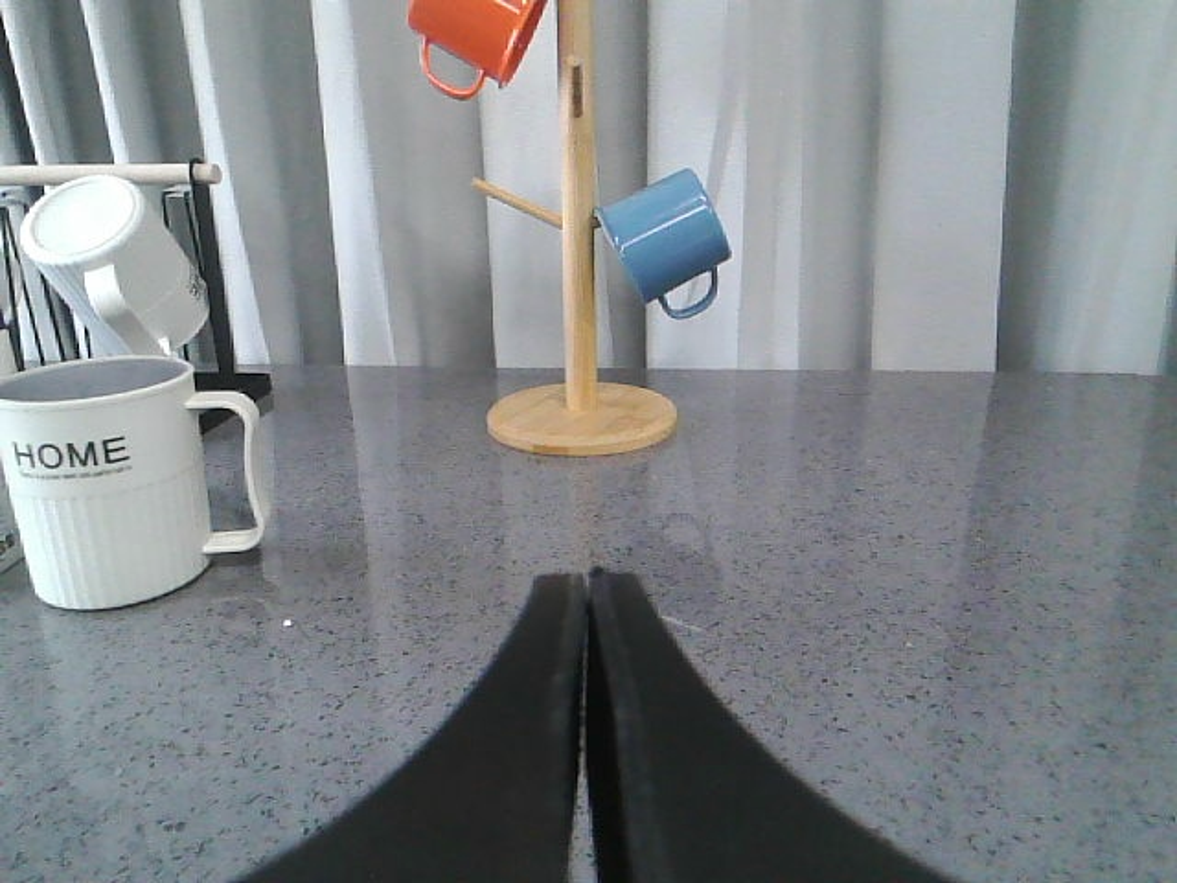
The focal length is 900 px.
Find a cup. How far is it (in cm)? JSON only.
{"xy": [100, 433], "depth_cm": 36.8}
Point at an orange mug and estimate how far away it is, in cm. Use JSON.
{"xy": [488, 35], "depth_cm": 52.6}
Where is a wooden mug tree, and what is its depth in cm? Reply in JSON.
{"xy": [582, 414], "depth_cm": 60.0}
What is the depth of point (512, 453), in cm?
56.8
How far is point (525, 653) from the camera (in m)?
0.09
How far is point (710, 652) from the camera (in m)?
0.35
